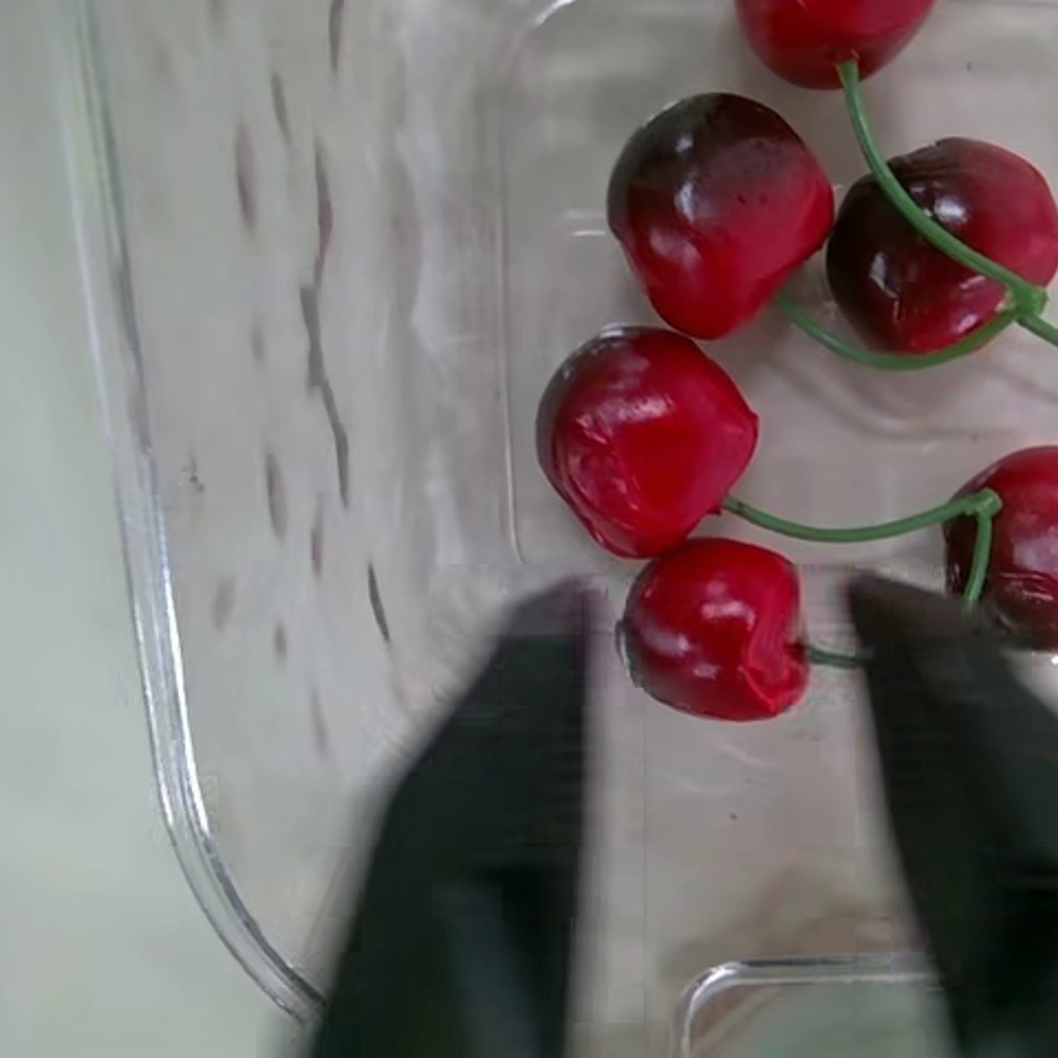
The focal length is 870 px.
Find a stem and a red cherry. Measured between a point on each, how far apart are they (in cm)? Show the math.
Stem: at (979, 340), depth ≈ 12.4 cm
Red cherry: at (719, 197), depth ≈ 10.9 cm
Gap in the image plane ≈ 4.2 cm
Depth gap = 12.4 - 10.9 = 1.5 cm
Straight-line distance = √(gap in the image plane² + depth gap²) = √(4.2² + 1.5²) = 4.5 cm
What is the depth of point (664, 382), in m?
0.11
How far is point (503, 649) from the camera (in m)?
0.08
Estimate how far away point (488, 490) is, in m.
0.15
